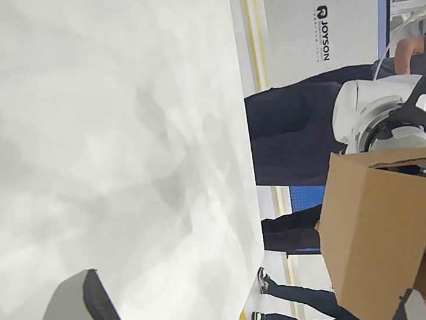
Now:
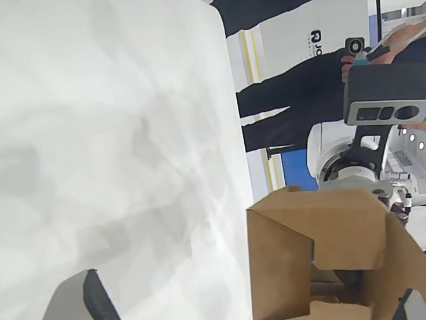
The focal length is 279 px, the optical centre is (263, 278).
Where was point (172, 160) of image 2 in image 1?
[171, 125]
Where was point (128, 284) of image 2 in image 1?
[124, 257]
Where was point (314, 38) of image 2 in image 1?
[320, 14]
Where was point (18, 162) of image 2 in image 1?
[0, 110]
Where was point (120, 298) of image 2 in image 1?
[115, 271]
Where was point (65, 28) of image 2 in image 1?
out of view
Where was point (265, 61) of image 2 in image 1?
[268, 37]
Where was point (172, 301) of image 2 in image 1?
[170, 277]
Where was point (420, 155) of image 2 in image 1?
out of view
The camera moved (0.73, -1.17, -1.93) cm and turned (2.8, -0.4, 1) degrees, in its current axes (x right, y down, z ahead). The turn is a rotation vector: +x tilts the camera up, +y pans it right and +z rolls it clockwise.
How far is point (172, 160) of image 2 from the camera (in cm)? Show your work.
Match in image 1: (171, 125)
Lens distortion: small
With the camera's turn undone = (171, 125) rotated by (-2.8, 0.4, -1) degrees = (173, 144)
Disparity in y = 144 - 160 = -16 px
Pixels from centre = 144 - 278 = -134 px
Depth = (focal length × move down - pixels from centre × move ahead) / disparity = (279 × (-1.17) - (-134) × (-1.93)) / (-16) = (-326.43 - 258.62) / (-16) = -585.05 / (-16) = 36.6 cm
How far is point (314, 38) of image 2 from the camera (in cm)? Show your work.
Match in image 1: (320, 14)
Lens distortion: too large to triangulate
Depth ≈ 224.9 cm
